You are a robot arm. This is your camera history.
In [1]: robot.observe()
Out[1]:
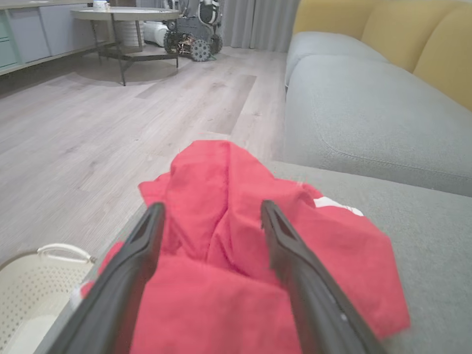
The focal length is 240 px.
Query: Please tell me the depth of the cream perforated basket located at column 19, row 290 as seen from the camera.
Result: 44.6 centimetres
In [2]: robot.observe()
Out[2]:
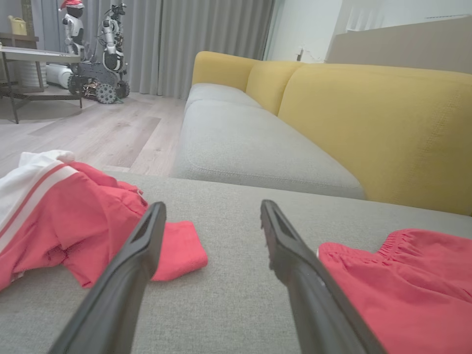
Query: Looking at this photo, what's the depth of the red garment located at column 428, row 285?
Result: 26.1 centimetres
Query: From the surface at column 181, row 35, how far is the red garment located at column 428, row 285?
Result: 369.4 centimetres
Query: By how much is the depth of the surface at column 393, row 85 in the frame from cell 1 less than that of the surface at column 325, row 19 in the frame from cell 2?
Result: 95.7 centimetres
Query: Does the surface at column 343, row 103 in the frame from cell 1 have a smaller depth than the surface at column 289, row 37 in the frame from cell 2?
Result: yes
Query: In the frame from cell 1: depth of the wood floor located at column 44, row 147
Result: 99.9 centimetres
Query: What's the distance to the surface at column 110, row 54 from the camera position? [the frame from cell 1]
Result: 208.9 centimetres
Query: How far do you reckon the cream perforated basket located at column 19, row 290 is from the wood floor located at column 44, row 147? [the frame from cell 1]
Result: 78.3 centimetres
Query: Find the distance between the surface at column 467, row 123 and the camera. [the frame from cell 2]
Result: 62.1 centimetres
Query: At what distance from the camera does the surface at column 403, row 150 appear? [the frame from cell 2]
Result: 70.1 centimetres
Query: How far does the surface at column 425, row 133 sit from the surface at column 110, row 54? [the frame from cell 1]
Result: 239.0 centimetres
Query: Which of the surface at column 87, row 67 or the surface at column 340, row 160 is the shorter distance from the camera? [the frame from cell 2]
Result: the surface at column 340, row 160
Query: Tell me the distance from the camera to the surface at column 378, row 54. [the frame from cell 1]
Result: 165.3 centimetres
